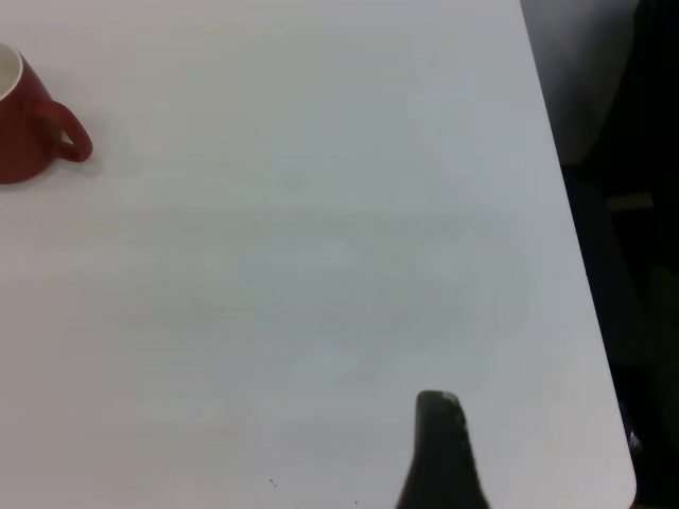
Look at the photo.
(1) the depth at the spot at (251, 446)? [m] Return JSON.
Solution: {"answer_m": 0.442}
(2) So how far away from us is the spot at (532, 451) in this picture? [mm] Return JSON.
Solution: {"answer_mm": 448}
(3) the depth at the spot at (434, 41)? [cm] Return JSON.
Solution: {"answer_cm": 63.3}
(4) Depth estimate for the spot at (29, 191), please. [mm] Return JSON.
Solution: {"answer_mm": 534}
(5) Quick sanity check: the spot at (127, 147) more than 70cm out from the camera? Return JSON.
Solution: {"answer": false}
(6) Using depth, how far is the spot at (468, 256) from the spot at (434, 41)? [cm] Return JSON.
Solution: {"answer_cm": 23.8}
